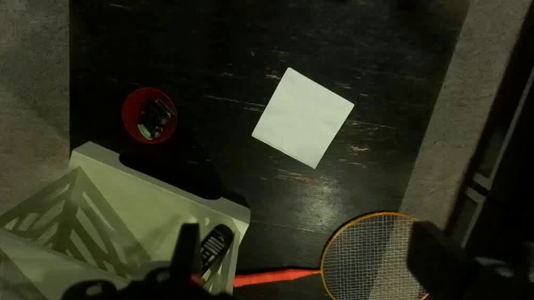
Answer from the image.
Prompt: how far between the sheet @ x=302, y=117 and the red cup @ x=131, y=114
Answer in m. No need to be exact. Format: JSON
Response: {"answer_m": 0.38}

Prompt: Report the depth value at the red cup @ x=131, y=114. Answer in m. No need to be exact. Format: JSON
Response: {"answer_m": 0.87}

Prompt: What distance is the racket @ x=367, y=260 from the camera at in m? No need to be exact. Format: JSON
Response: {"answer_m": 0.98}

Prompt: Is the red cup @ x=131, y=114's width under 0.05 m? Format: JSON
Response: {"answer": false}

Prompt: What is the depth value of the sheet @ x=302, y=117 in m? No need to be exact. Format: JSON
Response: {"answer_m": 0.86}

